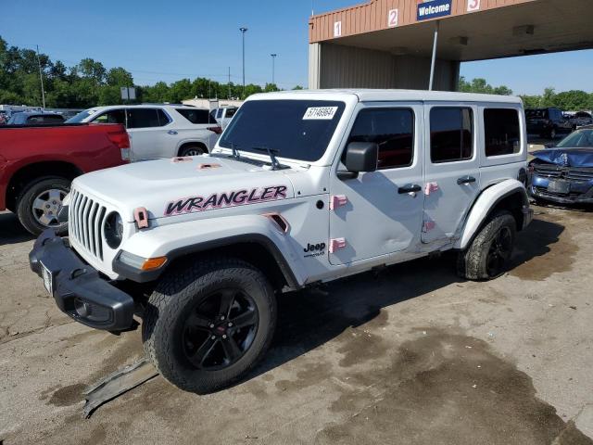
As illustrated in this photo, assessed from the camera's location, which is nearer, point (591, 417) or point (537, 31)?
point (591, 417)

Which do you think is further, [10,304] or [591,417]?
[10,304]

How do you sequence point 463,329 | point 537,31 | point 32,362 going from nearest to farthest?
1. point 32,362
2. point 463,329
3. point 537,31

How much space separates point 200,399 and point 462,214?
9.87 ft

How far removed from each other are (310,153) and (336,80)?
15.0 metres

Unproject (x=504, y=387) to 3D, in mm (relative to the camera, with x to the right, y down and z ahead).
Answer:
(1411, 1116, 3162)

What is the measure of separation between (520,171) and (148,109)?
26.6ft

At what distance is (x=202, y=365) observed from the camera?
298 centimetres

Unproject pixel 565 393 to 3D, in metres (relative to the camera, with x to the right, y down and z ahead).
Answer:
(1.79, 1.14, 3.10)

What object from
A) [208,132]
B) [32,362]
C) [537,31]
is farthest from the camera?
[537,31]

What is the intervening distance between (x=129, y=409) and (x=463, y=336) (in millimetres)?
2631

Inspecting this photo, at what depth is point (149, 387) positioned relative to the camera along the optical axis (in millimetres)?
3092

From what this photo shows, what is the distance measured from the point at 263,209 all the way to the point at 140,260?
881 millimetres

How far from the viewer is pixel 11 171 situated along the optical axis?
18.7 feet

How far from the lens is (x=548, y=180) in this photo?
8438 millimetres

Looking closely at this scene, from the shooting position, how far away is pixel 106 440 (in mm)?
2605

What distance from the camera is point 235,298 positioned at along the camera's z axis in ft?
10.1

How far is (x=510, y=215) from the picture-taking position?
16.6 ft

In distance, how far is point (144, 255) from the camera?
2568 mm

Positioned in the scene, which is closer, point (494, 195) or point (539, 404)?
point (539, 404)

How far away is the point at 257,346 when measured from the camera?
315cm

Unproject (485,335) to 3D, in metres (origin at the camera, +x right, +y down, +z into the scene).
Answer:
(1.58, 0.94, 3.90)

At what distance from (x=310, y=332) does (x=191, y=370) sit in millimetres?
1243
